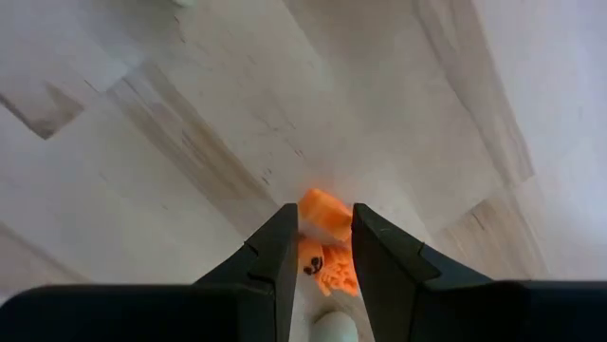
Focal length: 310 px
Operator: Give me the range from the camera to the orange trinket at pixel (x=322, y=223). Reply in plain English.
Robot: From the viewpoint of this photo, the orange trinket at pixel (x=322, y=223) is 4.6 inches away.
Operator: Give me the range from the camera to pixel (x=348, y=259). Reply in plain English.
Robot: From the viewpoint of this photo, pixel (x=348, y=259) is 4.9 inches away.
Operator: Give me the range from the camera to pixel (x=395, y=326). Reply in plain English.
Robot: From the viewpoint of this photo, pixel (x=395, y=326) is 2.8 inches away.
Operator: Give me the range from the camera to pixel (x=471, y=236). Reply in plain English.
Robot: From the viewpoint of this photo, pixel (x=471, y=236) is 5.8 inches away.
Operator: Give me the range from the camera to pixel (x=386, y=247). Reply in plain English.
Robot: From the viewpoint of this photo, pixel (x=386, y=247) is 2.9 inches away.
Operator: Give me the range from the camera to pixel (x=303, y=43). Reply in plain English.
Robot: From the viewpoint of this photo, pixel (x=303, y=43) is 4.0 inches away.
